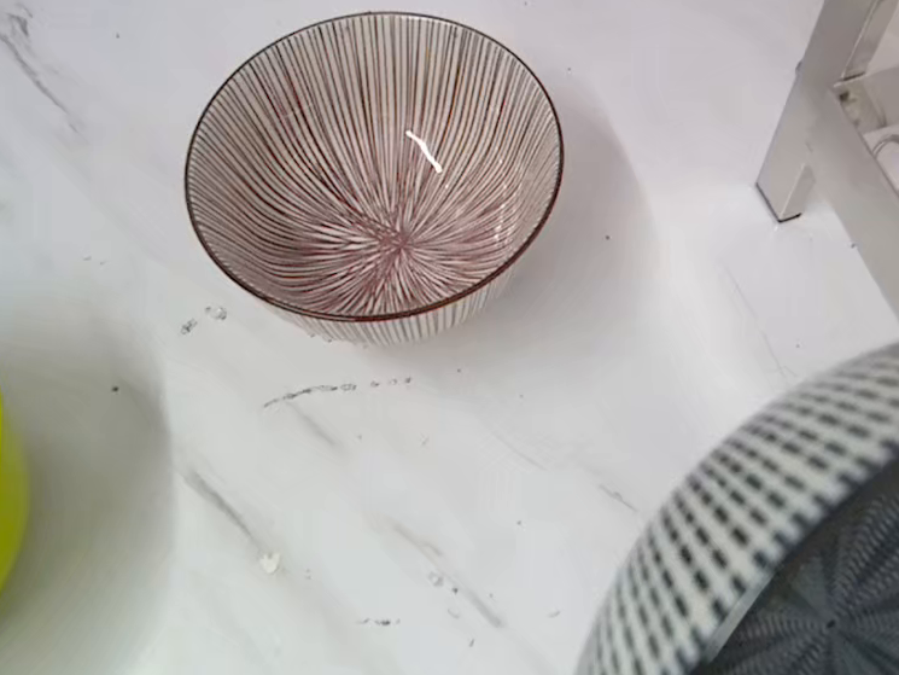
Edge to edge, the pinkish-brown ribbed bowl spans 11cm.
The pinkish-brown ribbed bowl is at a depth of 30cm.
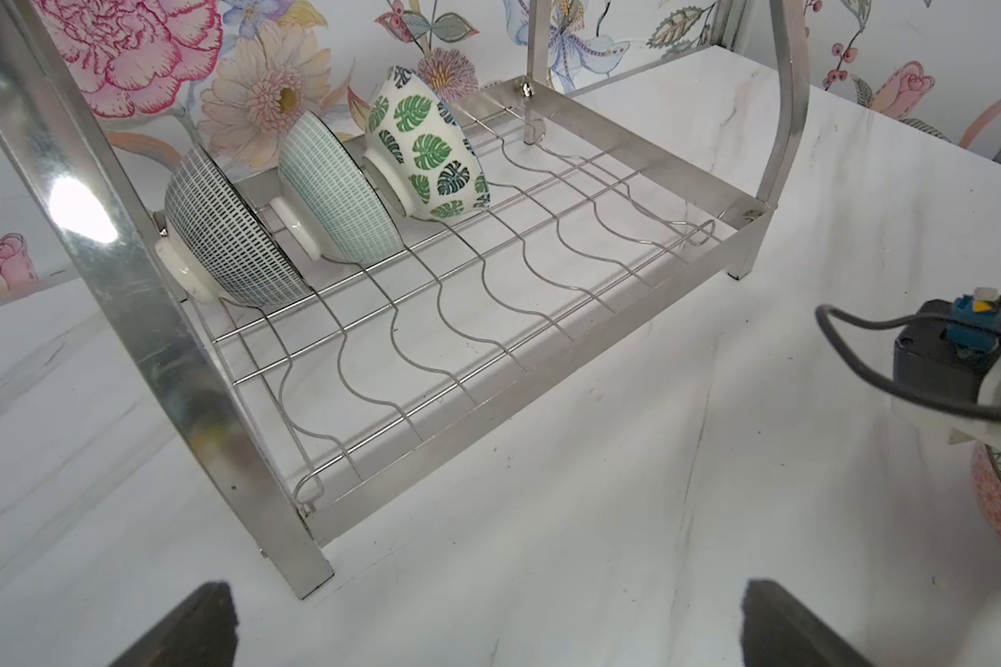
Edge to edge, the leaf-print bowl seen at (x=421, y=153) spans 7cm.
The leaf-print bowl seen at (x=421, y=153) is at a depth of 37cm.
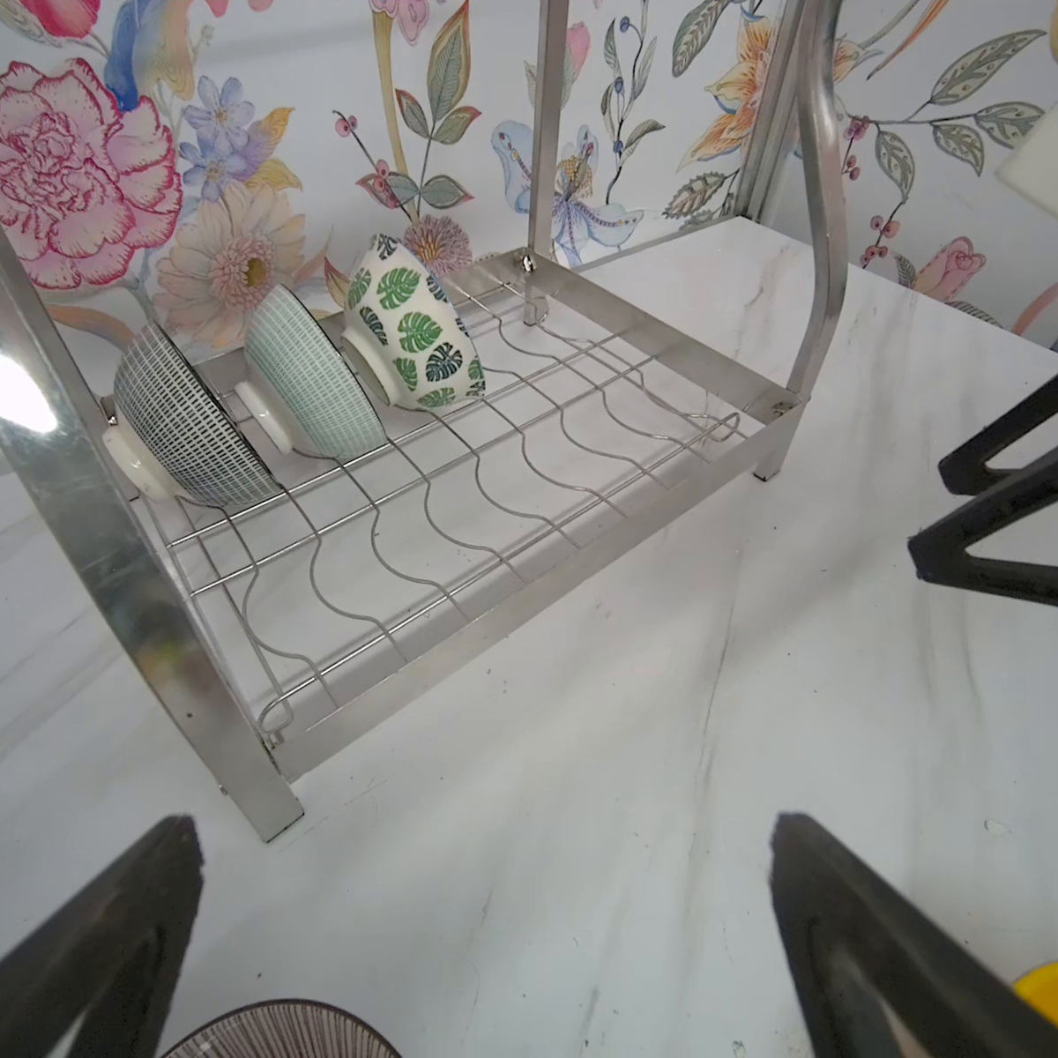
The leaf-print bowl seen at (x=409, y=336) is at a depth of 36cm.
